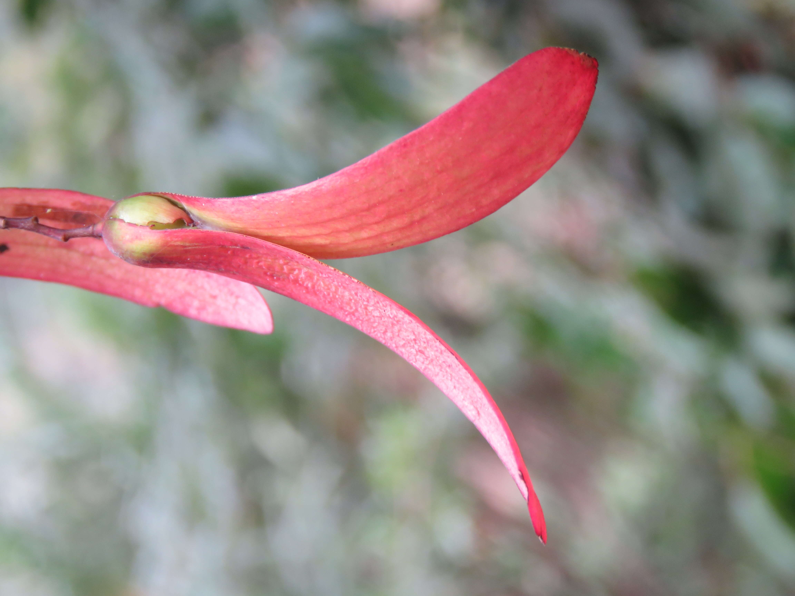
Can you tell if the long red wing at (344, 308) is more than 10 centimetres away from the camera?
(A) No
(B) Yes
A
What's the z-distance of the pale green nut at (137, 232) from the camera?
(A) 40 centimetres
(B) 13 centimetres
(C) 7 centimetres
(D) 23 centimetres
C
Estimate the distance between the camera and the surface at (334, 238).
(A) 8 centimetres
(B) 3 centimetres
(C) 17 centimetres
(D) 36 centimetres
A
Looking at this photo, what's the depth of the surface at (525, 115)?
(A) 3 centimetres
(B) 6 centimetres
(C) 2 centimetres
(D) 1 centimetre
B
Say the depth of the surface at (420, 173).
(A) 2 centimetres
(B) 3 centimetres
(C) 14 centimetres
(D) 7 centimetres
D
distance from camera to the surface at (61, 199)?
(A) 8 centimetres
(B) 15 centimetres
A
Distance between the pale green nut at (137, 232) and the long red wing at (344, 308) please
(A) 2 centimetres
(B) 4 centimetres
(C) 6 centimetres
A
